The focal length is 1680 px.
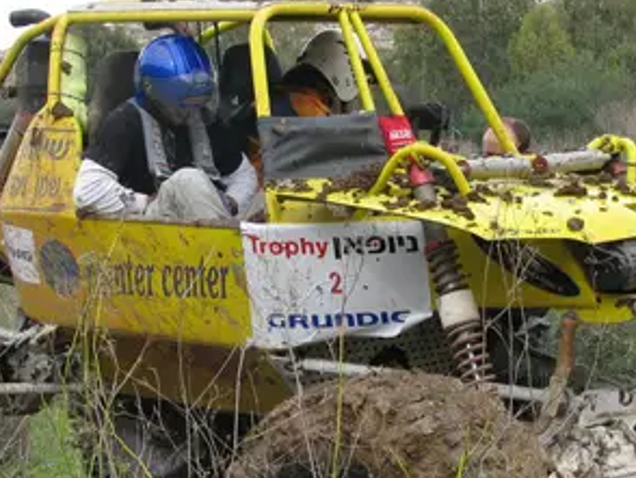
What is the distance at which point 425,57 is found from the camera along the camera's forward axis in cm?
1307

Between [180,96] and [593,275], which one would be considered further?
[180,96]

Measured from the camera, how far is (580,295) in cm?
512

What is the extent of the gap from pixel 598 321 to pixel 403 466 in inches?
42.8

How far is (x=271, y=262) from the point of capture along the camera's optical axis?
539cm

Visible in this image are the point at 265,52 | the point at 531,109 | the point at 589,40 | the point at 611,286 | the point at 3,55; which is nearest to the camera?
the point at 611,286

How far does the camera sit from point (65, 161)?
244 inches

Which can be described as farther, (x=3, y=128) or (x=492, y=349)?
(x=3, y=128)

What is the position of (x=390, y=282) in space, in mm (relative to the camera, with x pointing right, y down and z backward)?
(228, 136, -5303)

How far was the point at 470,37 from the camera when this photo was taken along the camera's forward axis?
109ft

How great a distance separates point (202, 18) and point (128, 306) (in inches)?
41.8

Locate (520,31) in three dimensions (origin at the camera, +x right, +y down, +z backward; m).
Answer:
(3.99, -4.10, -33.16)

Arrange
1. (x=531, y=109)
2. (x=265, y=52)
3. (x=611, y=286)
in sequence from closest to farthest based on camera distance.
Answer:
(x=611, y=286) < (x=265, y=52) < (x=531, y=109)

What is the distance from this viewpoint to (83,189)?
19.7 feet

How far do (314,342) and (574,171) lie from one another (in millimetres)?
1215

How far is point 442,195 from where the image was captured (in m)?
5.16

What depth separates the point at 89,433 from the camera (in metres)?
4.06

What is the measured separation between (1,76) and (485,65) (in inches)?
953

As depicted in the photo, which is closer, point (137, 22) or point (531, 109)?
point (137, 22)

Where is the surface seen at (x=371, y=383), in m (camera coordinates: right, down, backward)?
(0.15, 0.40, -4.71)

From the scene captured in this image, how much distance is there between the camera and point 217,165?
21.7ft

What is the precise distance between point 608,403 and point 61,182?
7.12ft

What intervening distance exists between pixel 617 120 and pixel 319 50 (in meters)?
12.0
